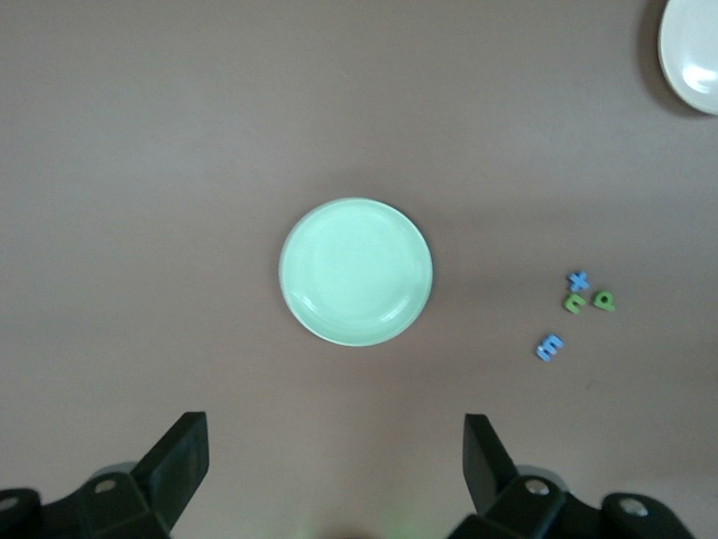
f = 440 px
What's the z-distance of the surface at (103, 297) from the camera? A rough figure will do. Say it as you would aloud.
Sixty centimetres
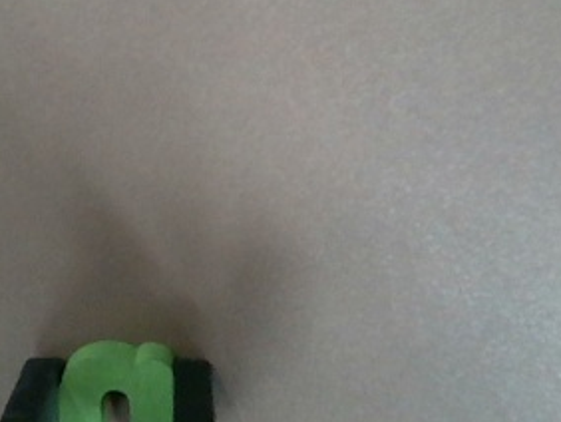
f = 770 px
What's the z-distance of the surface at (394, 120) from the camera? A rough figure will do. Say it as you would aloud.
Fifteen centimetres
